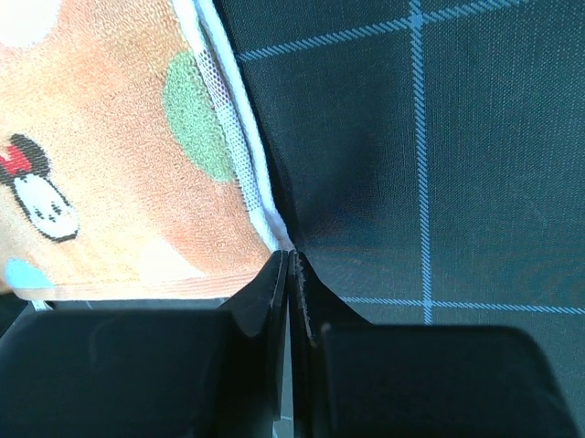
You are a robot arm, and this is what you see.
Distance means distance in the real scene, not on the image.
Can you estimate how far the spot at pixel [456, 82] is from the spot at pixel [473, 68]?
0.6 centimetres
How much is the distance from the spot at pixel [339, 286] to the spot at pixel [155, 45]?
A) 12.0 centimetres
B) 2.6 centimetres
C) 5.6 centimetres
A
Out of the spot at pixel [339, 286] and the spot at pixel [456, 82], which one is the farther away?
A) the spot at pixel [456, 82]
B) the spot at pixel [339, 286]
B
